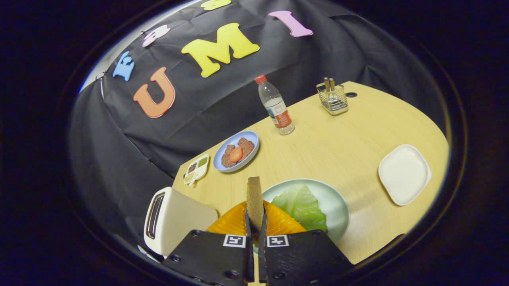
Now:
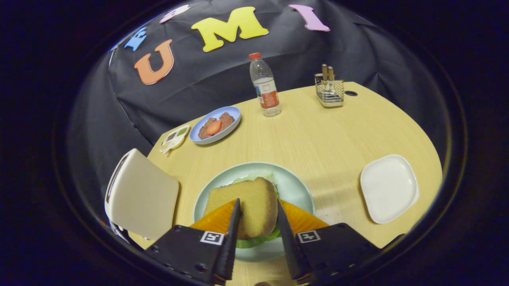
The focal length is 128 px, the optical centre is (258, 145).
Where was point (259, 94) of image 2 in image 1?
[273, 116]
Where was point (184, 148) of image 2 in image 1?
[210, 178]
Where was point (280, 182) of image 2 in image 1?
[315, 192]
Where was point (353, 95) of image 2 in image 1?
[354, 96]
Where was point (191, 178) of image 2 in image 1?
[227, 204]
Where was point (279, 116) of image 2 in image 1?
[295, 133]
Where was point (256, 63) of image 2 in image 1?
[263, 86]
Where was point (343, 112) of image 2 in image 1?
[350, 116]
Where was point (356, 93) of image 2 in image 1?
[355, 94]
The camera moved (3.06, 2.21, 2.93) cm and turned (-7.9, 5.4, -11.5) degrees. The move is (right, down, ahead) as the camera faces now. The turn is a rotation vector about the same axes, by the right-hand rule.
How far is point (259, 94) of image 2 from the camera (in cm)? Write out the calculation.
Same point in image 1: (273, 116)
Lens distortion: too large to triangulate
Estimated depth ~ 35.8 cm
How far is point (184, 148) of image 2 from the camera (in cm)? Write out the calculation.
Same point in image 1: (210, 178)
Lens distortion: too large to triangulate
Estimated depth ~ 42.5 cm
